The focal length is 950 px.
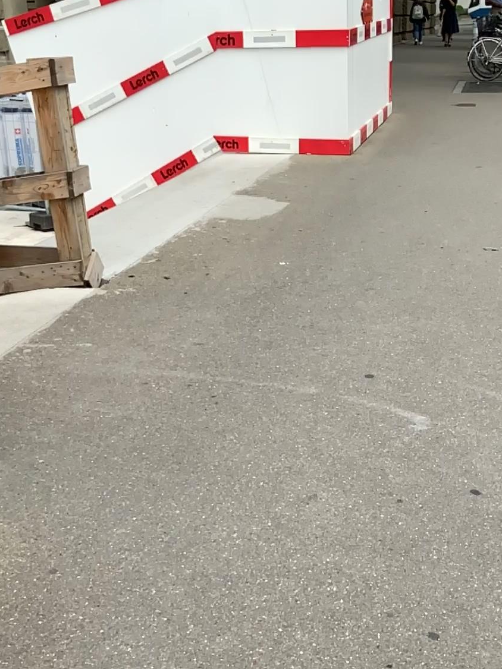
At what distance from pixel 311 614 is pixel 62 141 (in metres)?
3.27

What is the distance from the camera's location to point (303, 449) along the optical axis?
10.2 ft

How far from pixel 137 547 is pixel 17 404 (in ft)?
3.70

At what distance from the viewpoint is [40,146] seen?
191 inches

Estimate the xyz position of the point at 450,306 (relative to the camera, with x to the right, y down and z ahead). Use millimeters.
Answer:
(952, -133, 4501)

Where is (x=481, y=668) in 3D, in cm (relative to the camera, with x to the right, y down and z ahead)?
(52, 75, 204)

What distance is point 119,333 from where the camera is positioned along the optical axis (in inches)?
167

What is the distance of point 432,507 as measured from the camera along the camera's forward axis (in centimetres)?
272

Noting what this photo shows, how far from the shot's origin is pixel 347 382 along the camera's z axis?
3639mm

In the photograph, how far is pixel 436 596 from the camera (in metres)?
2.31

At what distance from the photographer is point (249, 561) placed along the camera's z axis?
2502 millimetres

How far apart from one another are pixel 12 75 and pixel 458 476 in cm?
309

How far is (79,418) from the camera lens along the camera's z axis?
11.1 ft

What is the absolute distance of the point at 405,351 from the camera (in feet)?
13.0

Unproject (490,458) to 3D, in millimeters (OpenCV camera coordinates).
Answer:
(773, 399, 2998)
